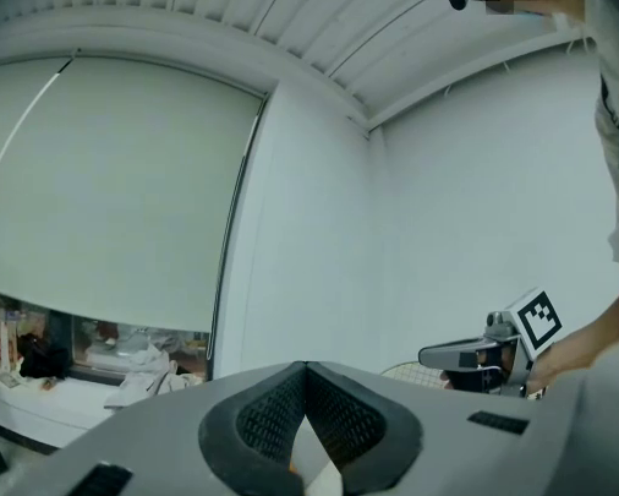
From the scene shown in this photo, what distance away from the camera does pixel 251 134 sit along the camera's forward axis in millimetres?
1188

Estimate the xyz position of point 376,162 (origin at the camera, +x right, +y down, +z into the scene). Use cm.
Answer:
(61.7, -80.6, 161.9)

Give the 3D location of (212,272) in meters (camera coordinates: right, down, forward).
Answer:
(-0.526, 0.125, 0.915)

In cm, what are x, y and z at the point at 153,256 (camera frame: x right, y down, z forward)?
(-77.8, 2.3, 75.1)

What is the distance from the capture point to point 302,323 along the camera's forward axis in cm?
97.6

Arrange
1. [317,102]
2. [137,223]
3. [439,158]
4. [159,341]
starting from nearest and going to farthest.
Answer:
[137,223] → [159,341] → [439,158] → [317,102]

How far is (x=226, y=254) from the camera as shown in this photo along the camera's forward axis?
935 millimetres

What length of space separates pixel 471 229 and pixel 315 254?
981mm

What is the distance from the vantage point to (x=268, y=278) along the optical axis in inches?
35.88

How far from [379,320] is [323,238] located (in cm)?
74.2

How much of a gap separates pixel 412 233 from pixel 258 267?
1.072 meters

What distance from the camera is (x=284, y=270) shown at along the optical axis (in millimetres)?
970

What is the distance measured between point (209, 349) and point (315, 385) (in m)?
1.037

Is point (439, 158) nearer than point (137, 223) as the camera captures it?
No

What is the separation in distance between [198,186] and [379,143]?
1.593m

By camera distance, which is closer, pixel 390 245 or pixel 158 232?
pixel 158 232

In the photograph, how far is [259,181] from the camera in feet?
3.190

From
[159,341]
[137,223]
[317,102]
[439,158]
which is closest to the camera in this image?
[137,223]

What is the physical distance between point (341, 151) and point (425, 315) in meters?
1.367

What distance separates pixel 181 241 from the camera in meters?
0.845

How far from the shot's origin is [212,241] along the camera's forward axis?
941 mm

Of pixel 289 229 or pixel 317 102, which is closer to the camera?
pixel 289 229

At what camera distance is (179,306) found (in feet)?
2.573
